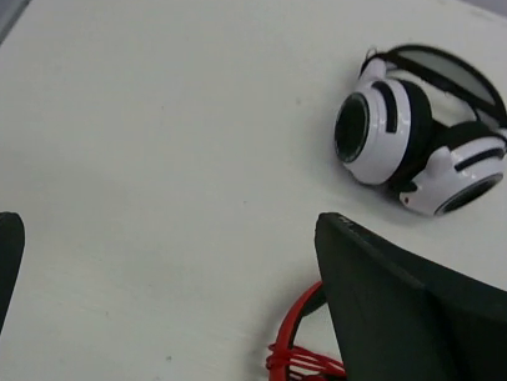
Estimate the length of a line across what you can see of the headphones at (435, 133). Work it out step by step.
True size ≈ 13.9 cm
Endpoints: (355, 90), (503, 170)
Size in the image = sqrt((503 - 355)^2 + (170 - 90)^2) = 168 px
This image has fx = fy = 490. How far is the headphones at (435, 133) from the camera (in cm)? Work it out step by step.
Distance from the camera = focal length * true size / size in the image = 490 * 13.9 / 168 = 40.5 cm
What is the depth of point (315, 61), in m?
0.534
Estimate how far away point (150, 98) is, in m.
0.486
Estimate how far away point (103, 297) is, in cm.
40.1
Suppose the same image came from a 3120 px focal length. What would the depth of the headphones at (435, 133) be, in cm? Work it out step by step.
Distance from the camera = focal length * true size / size in the image = 3120 * 13.9 / 168 = 258.1 cm
